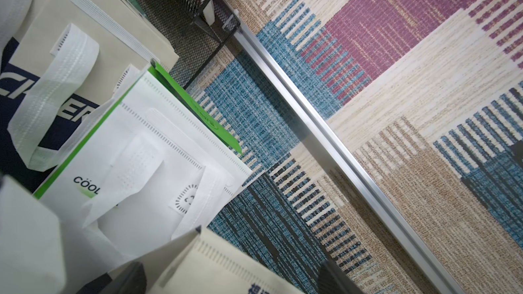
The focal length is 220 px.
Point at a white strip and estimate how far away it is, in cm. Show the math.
Pixel: (66, 73)
Edge pixels: (22, 160), (79, 29)
Apparent size = √((79 - 22)² + (160 - 29)²) = 143 px
True size ≈ 11.8 cm
Distance from the camera = focal length · true size / apparent size = 220 · 11.8 / 143 = 18.2 cm
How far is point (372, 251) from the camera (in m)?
0.430
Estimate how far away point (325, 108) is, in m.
0.430
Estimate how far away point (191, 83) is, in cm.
49.8
